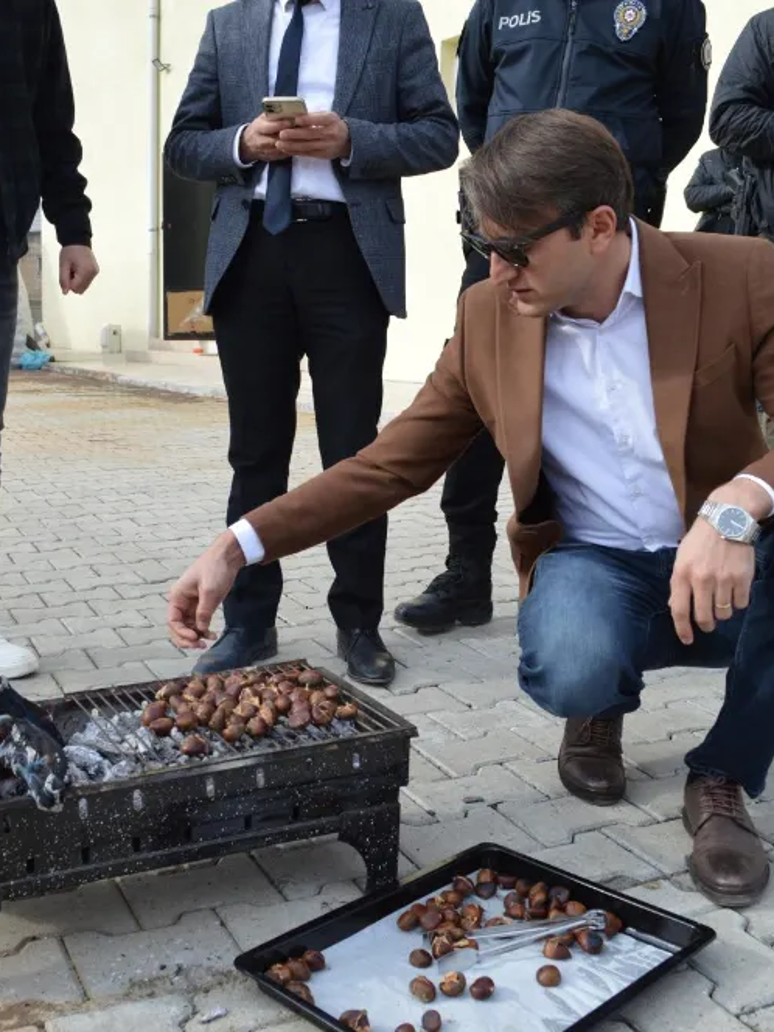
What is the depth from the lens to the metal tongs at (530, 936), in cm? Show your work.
Opposite edges: (475, 947), (605, 917)
Actual size across the view ~ 27.1 cm
Apparent size = sqrt((605 - 475)**2 + (947 - 917)**2) = 133 px
Focal length ~ 1300 px
Distance from the camera = focal length * actual size / apparent size = 1300 * 27.1 / 133 = 264.9 cm
